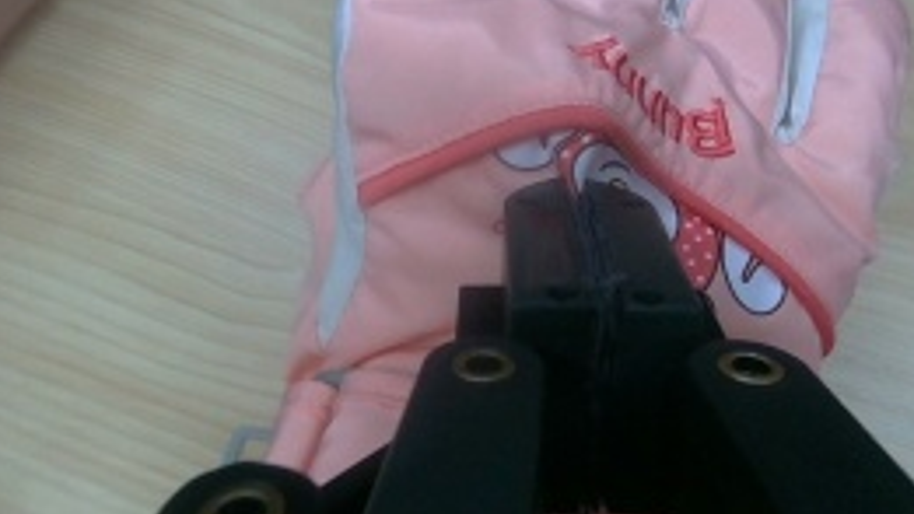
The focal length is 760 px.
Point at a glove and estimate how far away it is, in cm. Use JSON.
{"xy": [583, 40], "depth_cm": 12.1}
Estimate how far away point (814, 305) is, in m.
0.12
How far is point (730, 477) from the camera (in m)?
0.06
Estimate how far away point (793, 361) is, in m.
0.07
